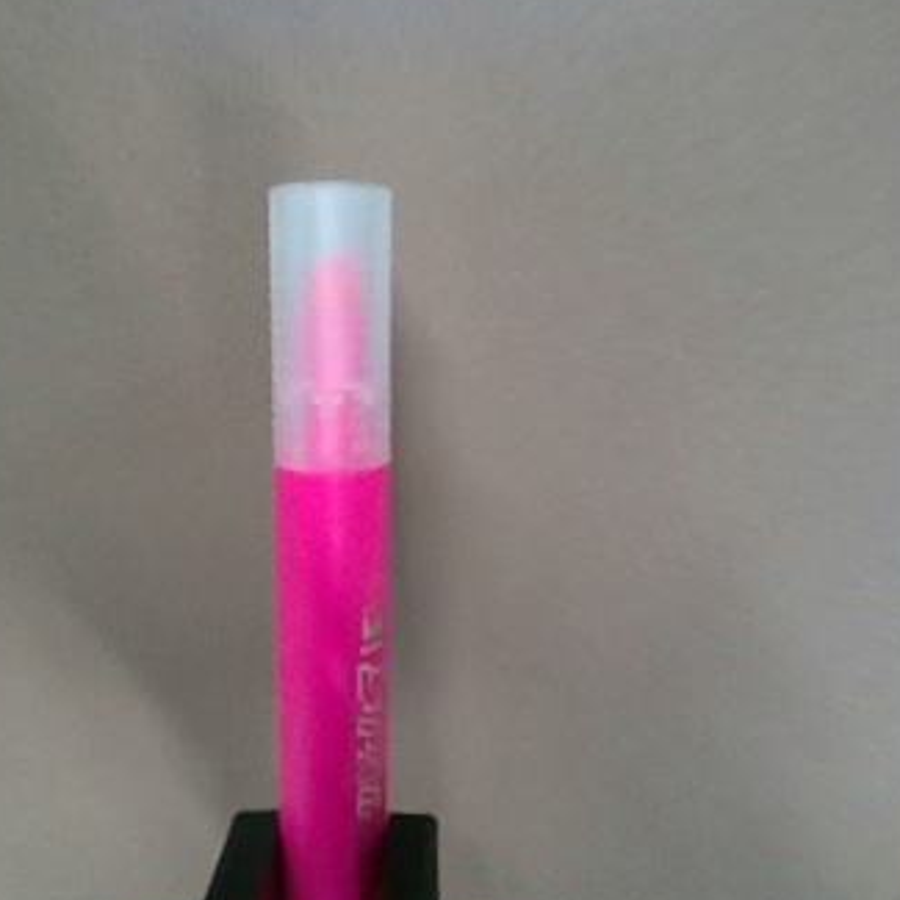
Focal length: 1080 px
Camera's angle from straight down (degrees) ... 11
